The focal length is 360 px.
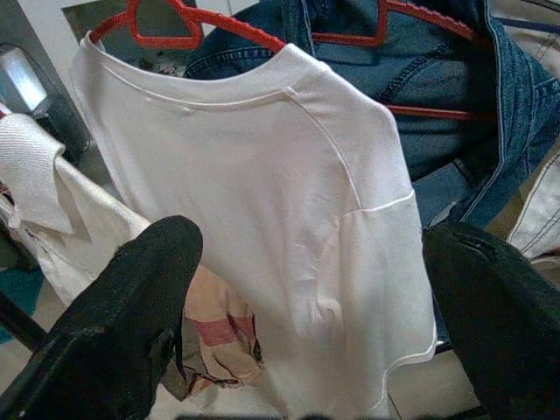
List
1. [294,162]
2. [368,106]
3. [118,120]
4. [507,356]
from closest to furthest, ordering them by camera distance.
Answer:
[507,356] < [368,106] < [294,162] < [118,120]

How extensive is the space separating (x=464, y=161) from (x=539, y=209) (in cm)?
7.7

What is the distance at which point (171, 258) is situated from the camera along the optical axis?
79mm

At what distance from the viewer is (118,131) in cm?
38.7

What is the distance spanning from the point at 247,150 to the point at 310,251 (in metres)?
0.097

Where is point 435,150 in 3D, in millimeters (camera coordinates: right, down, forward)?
(138, -56, 328)

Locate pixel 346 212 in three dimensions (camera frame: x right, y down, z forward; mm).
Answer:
(42, 1, 246)

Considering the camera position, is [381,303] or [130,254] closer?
[130,254]

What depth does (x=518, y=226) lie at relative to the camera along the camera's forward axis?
0.332 meters

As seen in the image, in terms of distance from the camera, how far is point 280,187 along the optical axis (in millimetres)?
276

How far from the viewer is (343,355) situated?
35.4 cm

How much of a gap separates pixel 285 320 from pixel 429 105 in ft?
0.839

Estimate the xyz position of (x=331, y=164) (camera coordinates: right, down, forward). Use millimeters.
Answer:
(30, -31, 231)

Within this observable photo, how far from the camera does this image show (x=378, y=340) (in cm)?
30.3

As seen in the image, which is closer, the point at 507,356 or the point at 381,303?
the point at 507,356

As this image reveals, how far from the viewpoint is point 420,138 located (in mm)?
327

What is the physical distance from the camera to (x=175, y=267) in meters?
0.081

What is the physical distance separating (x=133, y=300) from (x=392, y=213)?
186 mm

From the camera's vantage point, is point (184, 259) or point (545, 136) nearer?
point (184, 259)

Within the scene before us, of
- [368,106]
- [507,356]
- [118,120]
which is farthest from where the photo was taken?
[118,120]

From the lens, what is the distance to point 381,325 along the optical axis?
29.3cm

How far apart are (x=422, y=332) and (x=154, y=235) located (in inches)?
11.17

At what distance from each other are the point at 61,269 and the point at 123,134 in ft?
0.526
